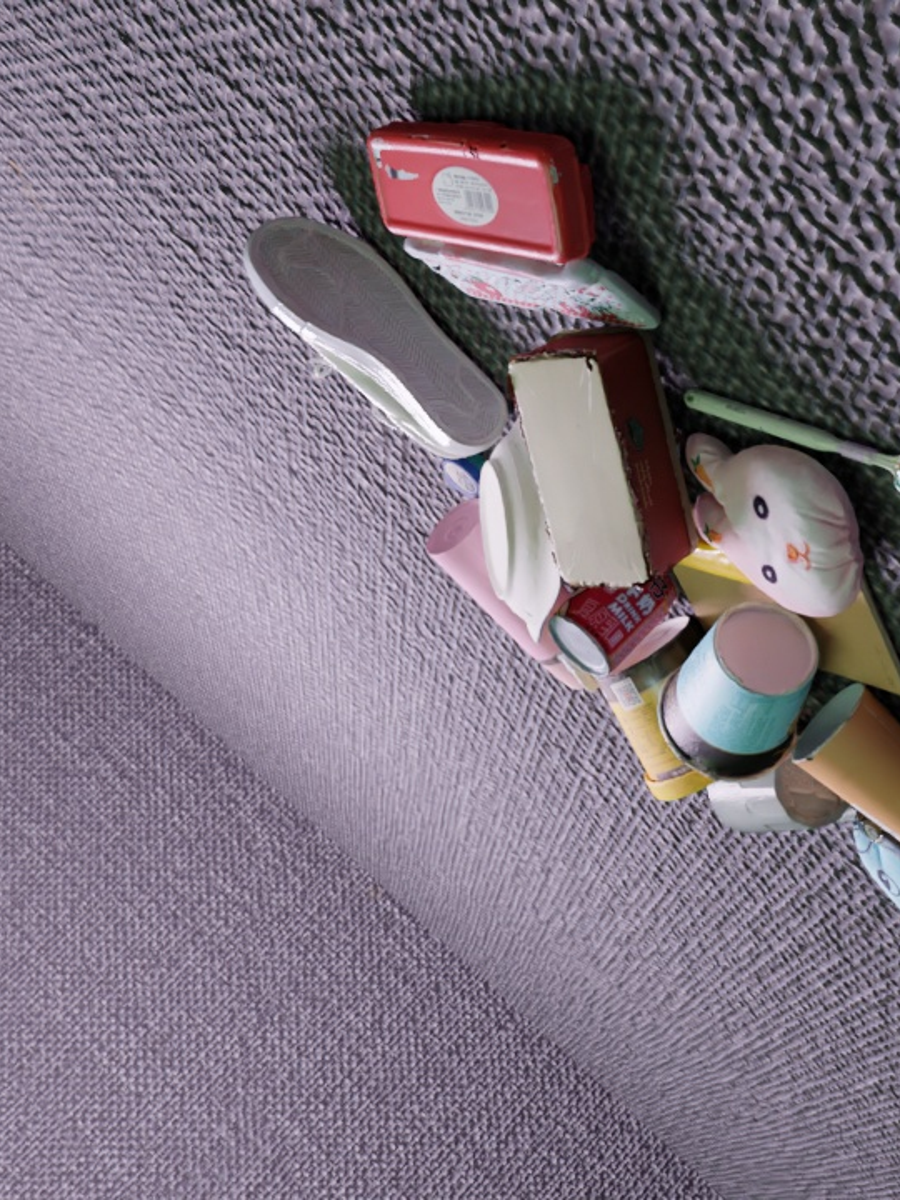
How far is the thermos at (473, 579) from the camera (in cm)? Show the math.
Edge pixels: (458, 501), (579, 690)
Actual span across the line of sight ≈ 19.6 cm
Apparent span = √((579 - 458)² + (690 - 501)²) = 224 px
Focal length ≈ 1530 px
Depth = focal length × actual span / apparent span = 1530 × 19.6 / 224 = 133.9 cm
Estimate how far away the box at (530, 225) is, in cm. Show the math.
Edge pixels: (368, 137), (658, 324)
Actual span across the line of sight ≈ 22.3 cm
Apparent span = √((658 - 368)² + (324 - 137)²) = 345 px
Depth = focal length × actual span / apparent span = 1530 × 22.3 / 345 = 98.9 cm
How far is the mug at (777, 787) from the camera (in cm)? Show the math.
Edge pixels: (706, 788), (848, 808)
Actual span across the line of sight ≈ 11.9 cm
Apparent span = √((848 - 706)² + (808 - 788)²) = 143 px
Depth = focal length × actual span / apparent span = 1530 × 11.9 / 143 = 127.3 cm
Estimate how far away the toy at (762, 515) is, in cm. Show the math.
Edge pixels: (688, 436), (859, 598)
Actual span across the line of sight ≈ 15.6 cm
Apparent span = √((859 - 688)² + (598 - 436)²) = 236 px
Depth = focal length × actual span / apparent span = 1530 × 15.6 / 236 = 101.1 cm
